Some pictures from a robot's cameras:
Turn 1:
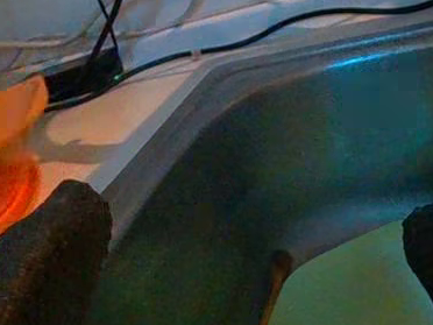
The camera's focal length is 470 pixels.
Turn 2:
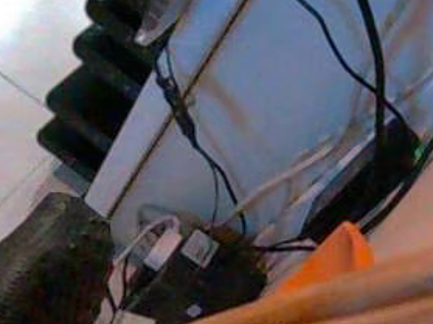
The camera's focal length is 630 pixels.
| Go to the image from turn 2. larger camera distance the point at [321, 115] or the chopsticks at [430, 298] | the point at [321, 115] |
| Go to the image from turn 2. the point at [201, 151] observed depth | 651 millimeters |
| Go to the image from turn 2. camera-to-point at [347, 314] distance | 77 millimeters |
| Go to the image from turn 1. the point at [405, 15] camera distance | 415 millimeters |
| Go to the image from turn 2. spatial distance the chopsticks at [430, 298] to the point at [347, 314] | 11 millimeters |
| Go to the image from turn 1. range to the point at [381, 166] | 402 millimeters |
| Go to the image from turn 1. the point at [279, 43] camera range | 466 millimeters |
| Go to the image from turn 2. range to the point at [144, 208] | 792 millimeters |
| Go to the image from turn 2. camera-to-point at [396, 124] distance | 507 millimeters |
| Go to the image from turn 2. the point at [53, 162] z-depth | 911 millimeters |
